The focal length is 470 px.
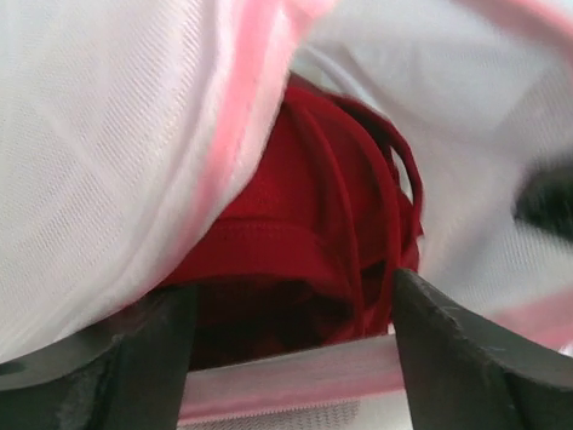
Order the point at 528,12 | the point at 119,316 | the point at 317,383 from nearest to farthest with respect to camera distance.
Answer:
the point at 528,12 < the point at 119,316 < the point at 317,383

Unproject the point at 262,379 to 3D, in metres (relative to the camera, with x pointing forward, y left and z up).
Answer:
(0.130, 0.007, -0.046)

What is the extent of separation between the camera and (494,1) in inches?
3.46

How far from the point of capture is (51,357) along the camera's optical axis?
0.083 m

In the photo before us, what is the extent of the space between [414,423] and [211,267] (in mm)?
67

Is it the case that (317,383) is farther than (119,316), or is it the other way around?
(317,383)

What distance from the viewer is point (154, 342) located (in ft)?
0.345

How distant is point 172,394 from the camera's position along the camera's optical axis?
0.391 feet

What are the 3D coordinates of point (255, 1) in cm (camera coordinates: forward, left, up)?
(8.5, 0.6, 3.8)

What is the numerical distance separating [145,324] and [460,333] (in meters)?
0.065

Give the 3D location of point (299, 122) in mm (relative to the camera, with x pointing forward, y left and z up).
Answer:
(138, -4, 27)

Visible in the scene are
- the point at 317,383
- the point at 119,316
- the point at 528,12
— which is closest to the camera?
the point at 528,12

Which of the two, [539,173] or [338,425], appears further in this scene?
[338,425]

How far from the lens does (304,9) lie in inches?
3.42

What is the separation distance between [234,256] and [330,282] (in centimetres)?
2.9

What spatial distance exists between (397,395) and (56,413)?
0.336 feet

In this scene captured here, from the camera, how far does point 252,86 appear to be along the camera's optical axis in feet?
0.293

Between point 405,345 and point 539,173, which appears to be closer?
point 539,173

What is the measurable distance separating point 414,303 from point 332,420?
0.047 m

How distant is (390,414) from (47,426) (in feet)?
0.345

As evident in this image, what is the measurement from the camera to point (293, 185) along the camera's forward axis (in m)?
0.138

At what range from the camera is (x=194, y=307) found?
141mm

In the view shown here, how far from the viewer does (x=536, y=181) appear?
93 mm
